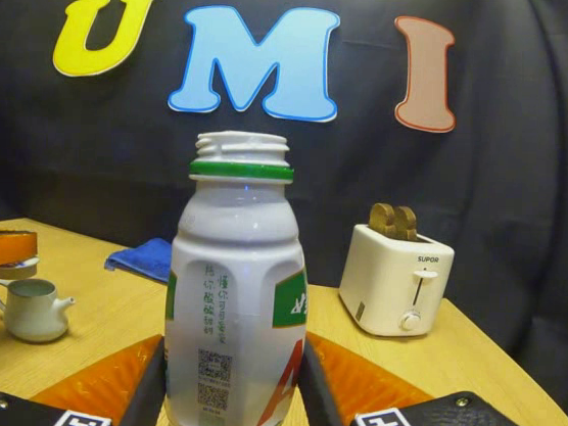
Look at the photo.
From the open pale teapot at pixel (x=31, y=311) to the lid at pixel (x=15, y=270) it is 67 mm.
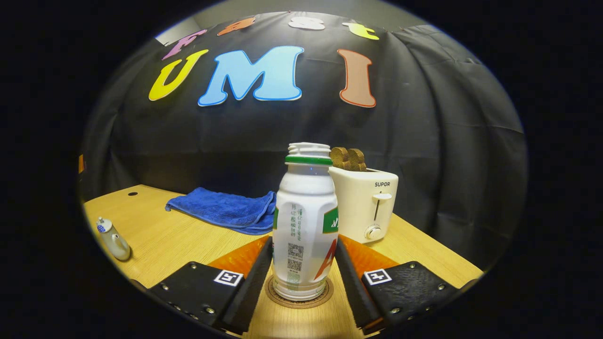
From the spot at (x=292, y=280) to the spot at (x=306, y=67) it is 578 mm.
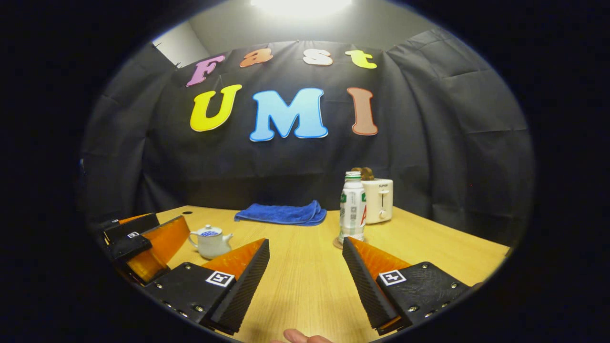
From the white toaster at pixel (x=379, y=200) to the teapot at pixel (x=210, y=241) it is 474 mm.
